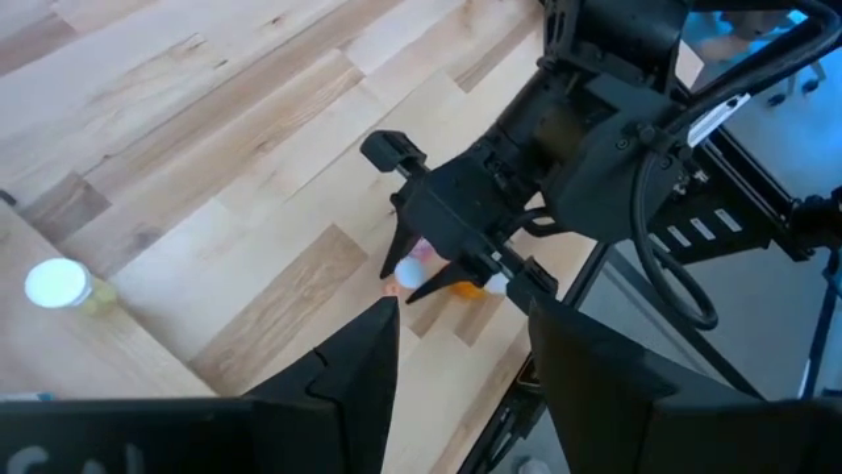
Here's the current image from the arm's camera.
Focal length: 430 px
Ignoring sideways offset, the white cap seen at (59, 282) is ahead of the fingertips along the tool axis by 4 inches.
